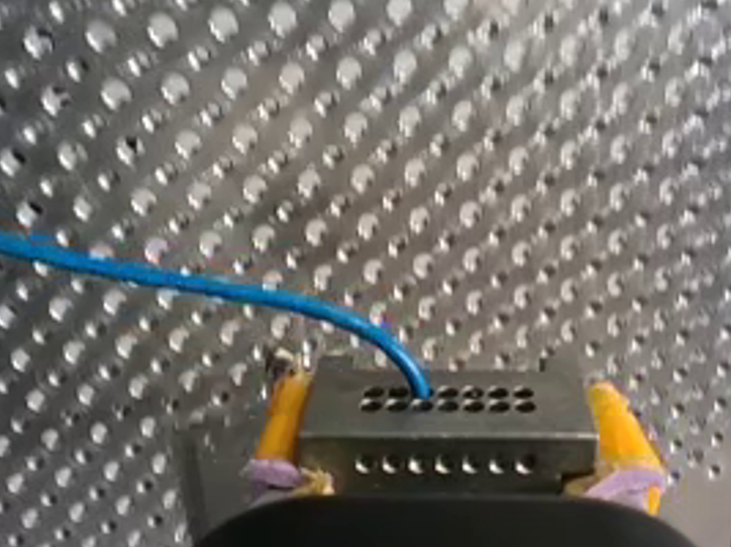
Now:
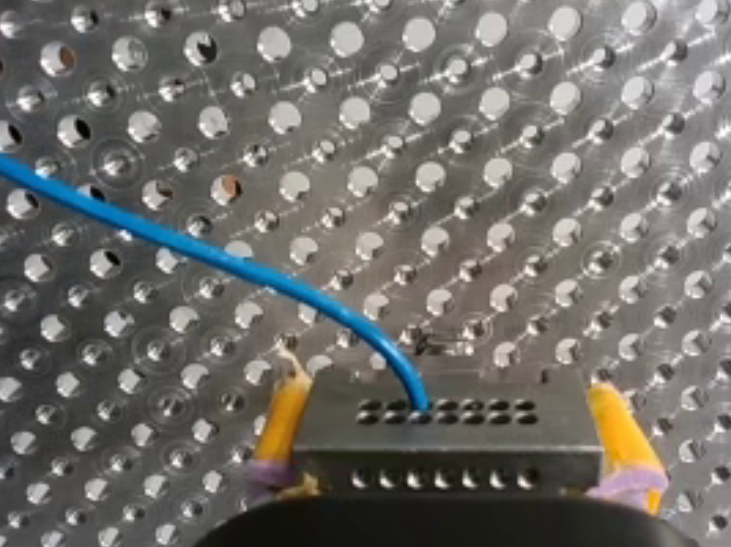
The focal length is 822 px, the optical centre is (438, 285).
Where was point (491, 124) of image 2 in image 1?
[308, 192]
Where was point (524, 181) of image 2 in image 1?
[337, 232]
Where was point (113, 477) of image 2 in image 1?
[30, 474]
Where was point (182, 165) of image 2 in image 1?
[63, 234]
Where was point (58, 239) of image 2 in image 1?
out of view
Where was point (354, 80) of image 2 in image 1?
[197, 165]
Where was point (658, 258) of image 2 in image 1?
[445, 281]
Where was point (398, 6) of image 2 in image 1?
[226, 110]
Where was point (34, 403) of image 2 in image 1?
out of view
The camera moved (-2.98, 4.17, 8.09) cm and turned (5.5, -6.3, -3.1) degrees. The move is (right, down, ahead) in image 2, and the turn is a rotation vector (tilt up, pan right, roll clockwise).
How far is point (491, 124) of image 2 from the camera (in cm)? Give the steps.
Same point in image 1: (308, 192)
Lens distortion: small
Without the rotation = (308, 192) rotated by (-5.5, 6.3, 3.1) degrees = (403, 268)
Shift in y = 268 - 124 = 144 px
Pixels from centre = 268 - 285 = -17 px
Depth = (focal length · move down - pixels from centre · move ahead) / shift = (822 · 4.17 - (-17) · 8.09) / 144 = (3427.74 - (-137.53)) / 144 = 3565.27 / 144 = 24.8 cm
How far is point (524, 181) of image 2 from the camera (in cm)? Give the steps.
Same point in image 1: (337, 232)
Lens distortion: small
Without the rotation = (337, 232) rotated by (-5.5, 6.3, 3.1) degrees = (429, 308)
Shift in y = 308 - 181 = 127 px
Pixels from centre = 308 - 285 = 23 px
Depth = (focal length · move down - pixels from centre · move ahead) / shift = (822 · 4.17 - 23 · 8.09) / 127 = (3427.74 - 186.07) / 127 = 3241.67 / 127 = 25.5 cm
